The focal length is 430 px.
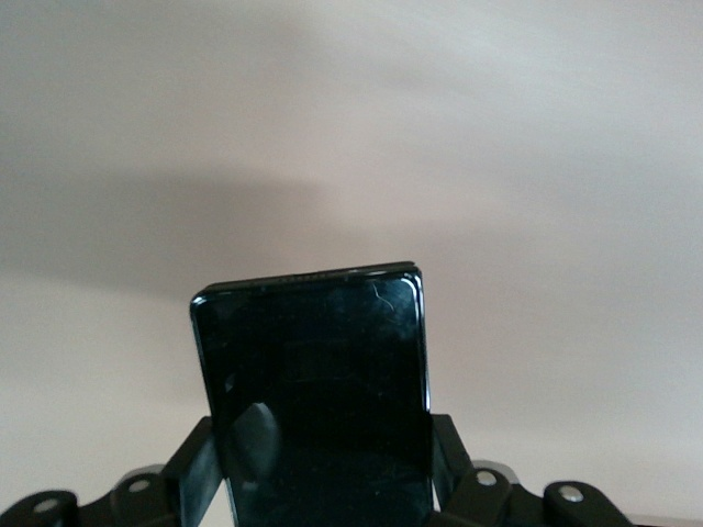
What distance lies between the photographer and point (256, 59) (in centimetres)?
20.0

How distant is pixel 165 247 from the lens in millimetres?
240

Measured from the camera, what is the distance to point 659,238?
0.908 feet

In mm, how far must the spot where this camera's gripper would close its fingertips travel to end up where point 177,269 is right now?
139

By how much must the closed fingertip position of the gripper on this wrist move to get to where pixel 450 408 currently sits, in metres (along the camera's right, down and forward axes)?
(0.085, 0.048, 0.168)

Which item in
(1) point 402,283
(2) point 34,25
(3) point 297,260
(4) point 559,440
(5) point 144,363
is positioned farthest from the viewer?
(4) point 559,440

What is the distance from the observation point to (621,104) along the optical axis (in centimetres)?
23.1

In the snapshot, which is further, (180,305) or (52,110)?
(180,305)

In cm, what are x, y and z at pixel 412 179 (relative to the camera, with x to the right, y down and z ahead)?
(3.2, -5.0, 23.8)

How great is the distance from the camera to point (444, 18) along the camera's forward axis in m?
0.200

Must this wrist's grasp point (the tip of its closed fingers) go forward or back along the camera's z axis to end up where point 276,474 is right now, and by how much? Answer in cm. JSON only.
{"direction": "back", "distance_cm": 1.8}

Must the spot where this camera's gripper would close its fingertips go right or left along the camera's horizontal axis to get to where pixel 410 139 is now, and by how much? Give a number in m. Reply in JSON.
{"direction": "right", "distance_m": 0.040}

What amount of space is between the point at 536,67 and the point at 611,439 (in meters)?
0.331

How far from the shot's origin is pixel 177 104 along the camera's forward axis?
205mm

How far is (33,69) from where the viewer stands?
19.1cm

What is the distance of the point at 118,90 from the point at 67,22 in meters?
0.031

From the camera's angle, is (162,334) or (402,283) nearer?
(402,283)

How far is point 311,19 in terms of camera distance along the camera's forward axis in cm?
19.4

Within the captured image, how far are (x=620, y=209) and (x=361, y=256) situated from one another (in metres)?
0.163

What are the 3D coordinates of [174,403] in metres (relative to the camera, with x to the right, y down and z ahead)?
(-0.127, 0.095, 0.296)

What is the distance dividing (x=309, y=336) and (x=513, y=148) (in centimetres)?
16.9

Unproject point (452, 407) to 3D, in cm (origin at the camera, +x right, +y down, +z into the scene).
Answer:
(7.6, 10.9, 33.2)

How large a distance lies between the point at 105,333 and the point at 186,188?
0.366 feet

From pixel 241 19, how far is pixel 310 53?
34 mm

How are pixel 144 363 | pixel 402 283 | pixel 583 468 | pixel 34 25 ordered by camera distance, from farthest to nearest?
1. pixel 583 468
2. pixel 144 363
3. pixel 34 25
4. pixel 402 283

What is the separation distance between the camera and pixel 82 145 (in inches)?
8.22

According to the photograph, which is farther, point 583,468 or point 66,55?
point 583,468
